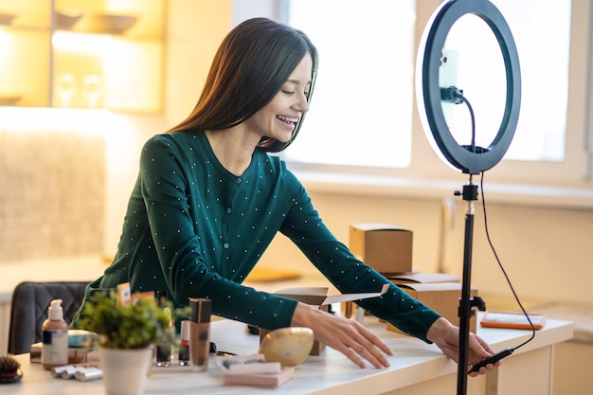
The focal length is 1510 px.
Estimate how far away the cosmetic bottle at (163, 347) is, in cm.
282.4
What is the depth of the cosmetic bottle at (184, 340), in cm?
284.0
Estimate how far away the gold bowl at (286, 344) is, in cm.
281.8
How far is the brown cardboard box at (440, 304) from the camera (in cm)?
332.7
